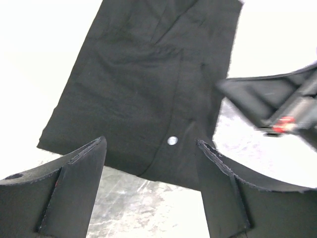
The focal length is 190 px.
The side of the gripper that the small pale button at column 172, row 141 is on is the right.
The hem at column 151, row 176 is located 6 in from the end effector's fingertips.
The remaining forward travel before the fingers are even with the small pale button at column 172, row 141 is 3 in.
